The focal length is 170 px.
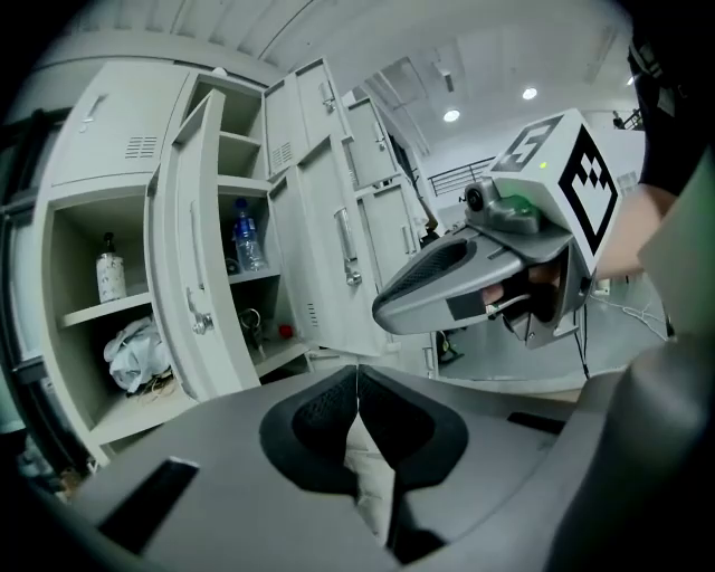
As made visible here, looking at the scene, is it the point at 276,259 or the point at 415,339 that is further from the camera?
the point at 415,339

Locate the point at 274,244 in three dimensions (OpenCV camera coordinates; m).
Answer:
(-0.230, -0.106, 0.441)

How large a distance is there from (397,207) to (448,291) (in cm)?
56.1

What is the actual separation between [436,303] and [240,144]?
0.69 m

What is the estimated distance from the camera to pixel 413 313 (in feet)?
0.37

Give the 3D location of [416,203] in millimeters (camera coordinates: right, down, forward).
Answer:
(522, -688, 1369)

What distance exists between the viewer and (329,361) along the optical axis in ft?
1.50

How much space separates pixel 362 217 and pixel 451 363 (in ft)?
4.10

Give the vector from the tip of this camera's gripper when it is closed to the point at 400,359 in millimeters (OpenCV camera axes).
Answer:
(107, 149, 304)

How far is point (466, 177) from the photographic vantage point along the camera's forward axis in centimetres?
482.4

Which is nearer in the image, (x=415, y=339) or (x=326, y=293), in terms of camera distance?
(x=326, y=293)

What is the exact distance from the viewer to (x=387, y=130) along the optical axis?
3.85 metres

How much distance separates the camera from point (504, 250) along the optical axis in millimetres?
87

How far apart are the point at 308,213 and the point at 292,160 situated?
0.21 meters

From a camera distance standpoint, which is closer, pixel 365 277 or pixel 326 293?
pixel 365 277

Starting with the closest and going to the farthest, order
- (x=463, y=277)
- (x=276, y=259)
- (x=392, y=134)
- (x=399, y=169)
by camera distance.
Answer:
(x=463, y=277) → (x=276, y=259) → (x=399, y=169) → (x=392, y=134)

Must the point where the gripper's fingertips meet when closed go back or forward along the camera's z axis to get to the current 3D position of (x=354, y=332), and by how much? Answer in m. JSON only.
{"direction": "forward", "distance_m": 0.216}

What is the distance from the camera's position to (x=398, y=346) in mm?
406

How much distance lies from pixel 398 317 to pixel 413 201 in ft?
4.99

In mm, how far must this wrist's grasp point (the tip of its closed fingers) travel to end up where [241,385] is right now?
136

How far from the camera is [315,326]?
1.304 ft

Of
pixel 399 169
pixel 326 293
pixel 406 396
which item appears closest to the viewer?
pixel 406 396

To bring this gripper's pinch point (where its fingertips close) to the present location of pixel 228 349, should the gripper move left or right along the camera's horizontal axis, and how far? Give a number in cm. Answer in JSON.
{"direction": "left", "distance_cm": 13.1}

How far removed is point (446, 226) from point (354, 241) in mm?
6589

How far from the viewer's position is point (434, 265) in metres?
0.14

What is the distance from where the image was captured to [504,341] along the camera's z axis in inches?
46.77

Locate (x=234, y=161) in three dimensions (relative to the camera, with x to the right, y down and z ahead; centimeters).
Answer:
(-44.4, -43.8, 45.7)
